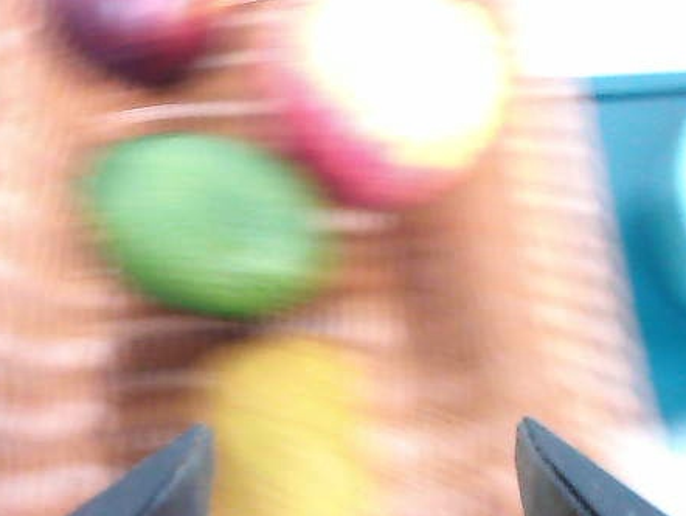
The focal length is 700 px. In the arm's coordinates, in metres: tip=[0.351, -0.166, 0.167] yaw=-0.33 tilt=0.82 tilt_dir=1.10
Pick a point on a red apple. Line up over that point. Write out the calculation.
Red apple: at (388, 76)
Where the gripper would land: (323, 512)
Offset right in the image ~ 0.014 m
Offset up in the image ~ 0.131 m
Image right, in the arm's axes = (cos(yaw), sin(yaw)) = (cos(-0.33), sin(-0.33)) = (0.946, -0.324)
Image up, in the arm's axes = (-sin(yaw), cos(yaw)) = (0.324, 0.946)
Move = offset right * image right + offset up * image up = 0.014 * (0.946, -0.324) + 0.131 * (0.324, 0.946) = (0.056, 0.119) m
New position = tip + move = (0.351, -0.166) + (0.056, 0.119) = (0.407, -0.047) m
Length of the move = sqrt(0.056**2 + 0.119**2) = 0.132 m
Lined up already (within 0.02 m)? 0.132 >= 0.02, so no
